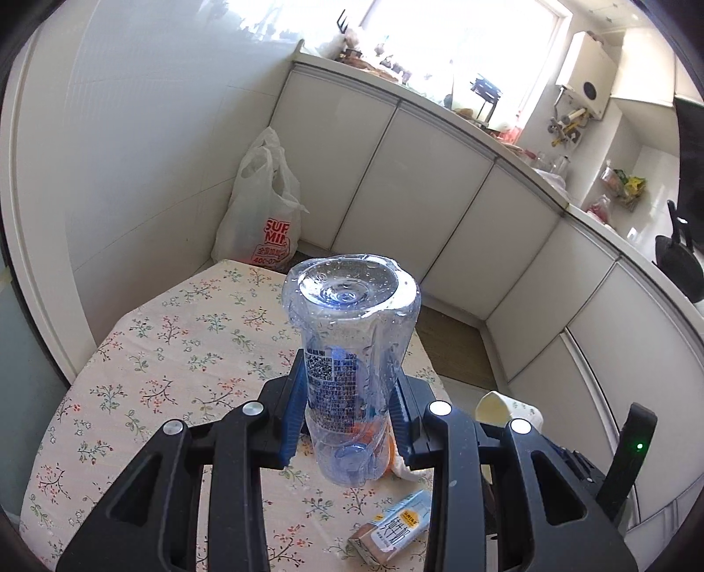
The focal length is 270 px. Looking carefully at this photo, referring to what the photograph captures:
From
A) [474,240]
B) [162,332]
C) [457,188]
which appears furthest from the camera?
[474,240]

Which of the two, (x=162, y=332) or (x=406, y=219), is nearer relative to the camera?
(x=162, y=332)

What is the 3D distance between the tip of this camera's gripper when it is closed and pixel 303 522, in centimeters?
26.0

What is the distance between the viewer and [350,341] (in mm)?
75

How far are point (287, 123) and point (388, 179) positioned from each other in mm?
421

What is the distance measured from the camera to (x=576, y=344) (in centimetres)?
63.2

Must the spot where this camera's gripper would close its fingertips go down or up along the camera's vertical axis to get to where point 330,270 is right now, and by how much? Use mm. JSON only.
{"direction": "up", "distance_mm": 42}

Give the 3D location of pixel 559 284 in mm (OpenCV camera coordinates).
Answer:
(807, -24, 794)

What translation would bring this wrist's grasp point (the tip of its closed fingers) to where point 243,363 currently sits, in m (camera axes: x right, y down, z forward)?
(-0.153, 0.073, 0.244)

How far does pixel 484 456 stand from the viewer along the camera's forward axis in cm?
6.2

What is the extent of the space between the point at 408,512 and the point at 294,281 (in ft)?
1.111

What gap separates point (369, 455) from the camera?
103mm

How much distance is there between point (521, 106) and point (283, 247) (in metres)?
1.565

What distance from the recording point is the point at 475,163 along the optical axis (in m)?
0.823

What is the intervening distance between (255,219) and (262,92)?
16.67 inches

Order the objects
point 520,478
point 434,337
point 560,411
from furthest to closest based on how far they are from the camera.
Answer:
1. point 434,337
2. point 560,411
3. point 520,478

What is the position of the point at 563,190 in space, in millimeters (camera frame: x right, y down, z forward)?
(1093, -510, 970)

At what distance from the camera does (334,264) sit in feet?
0.312

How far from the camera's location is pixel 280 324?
46.4 centimetres

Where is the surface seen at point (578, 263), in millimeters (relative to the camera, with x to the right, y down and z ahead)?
(846, -100, 717)

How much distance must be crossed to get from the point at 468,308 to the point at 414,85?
1.223 meters

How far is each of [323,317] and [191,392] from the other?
1.076 feet

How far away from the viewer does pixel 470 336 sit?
3.916ft

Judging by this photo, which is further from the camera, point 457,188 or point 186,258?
point 457,188

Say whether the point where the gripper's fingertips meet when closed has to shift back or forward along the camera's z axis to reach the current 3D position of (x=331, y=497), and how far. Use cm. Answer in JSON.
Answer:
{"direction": "forward", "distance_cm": 13.6}

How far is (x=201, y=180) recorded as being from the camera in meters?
0.608
